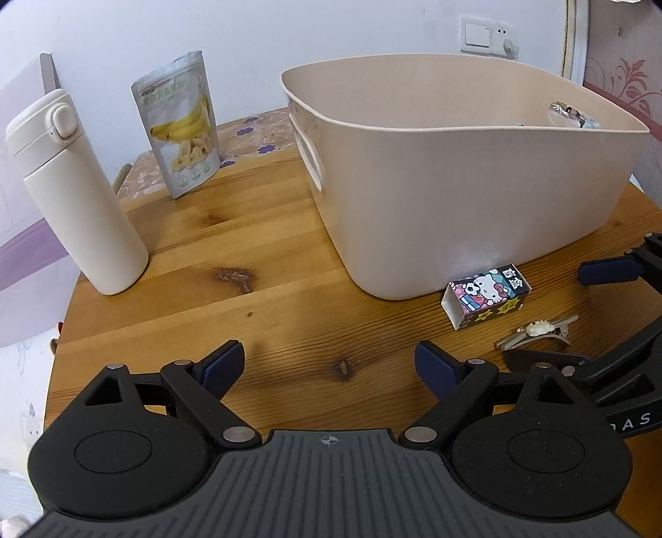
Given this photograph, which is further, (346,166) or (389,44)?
(389,44)

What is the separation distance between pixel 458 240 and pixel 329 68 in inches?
7.90

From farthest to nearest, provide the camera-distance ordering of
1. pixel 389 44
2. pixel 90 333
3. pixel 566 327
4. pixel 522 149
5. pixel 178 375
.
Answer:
pixel 389 44, pixel 90 333, pixel 566 327, pixel 522 149, pixel 178 375

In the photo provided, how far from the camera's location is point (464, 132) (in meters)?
0.097

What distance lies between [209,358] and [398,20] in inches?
24.48

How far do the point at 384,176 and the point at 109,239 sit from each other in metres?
0.219

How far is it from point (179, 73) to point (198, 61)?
0.045 meters

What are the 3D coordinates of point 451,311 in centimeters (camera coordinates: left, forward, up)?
(-7.3, 17.5, -2.4)

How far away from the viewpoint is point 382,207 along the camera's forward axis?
12.9 centimetres

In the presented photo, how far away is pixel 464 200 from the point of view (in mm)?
124

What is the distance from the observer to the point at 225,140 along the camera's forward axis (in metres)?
0.430

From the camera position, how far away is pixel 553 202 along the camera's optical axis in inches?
5.55

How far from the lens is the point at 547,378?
0.076m

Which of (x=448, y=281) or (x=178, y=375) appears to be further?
(x=448, y=281)

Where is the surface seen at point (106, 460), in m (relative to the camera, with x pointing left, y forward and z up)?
(0.046, 0.042, -0.039)

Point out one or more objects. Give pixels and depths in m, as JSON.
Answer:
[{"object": "cream ornament", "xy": [536, 331], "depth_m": 0.158}, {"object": "small cartoon-printed box", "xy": [486, 295], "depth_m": 0.162}, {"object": "beige plastic bin", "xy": [476, 199], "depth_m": 0.125}, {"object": "cream flask", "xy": [70, 195], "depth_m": 0.158}, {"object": "banana-chip pouch", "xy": [180, 128], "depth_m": 0.287}]

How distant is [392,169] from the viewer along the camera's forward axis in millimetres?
111

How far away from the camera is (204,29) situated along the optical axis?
0.362 meters
